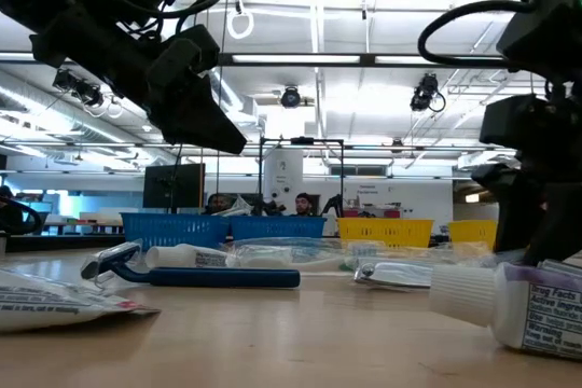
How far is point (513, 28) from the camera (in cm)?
29.1
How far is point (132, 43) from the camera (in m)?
0.354
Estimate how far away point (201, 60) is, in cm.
32.5
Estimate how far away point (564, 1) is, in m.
0.253
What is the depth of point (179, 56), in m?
0.302
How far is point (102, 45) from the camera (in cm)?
34.1
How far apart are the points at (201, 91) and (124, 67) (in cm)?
7.7
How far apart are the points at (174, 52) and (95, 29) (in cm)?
10.8
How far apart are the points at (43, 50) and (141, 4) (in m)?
0.103
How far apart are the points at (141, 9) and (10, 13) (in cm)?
12.3
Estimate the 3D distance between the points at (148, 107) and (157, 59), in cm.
7.5
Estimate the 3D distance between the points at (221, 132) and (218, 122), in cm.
1.0
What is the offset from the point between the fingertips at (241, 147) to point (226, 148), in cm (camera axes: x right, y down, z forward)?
-2.0, 0.0, 0.9
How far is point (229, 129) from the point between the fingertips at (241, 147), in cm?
3.2
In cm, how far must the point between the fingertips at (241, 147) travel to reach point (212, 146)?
3.6
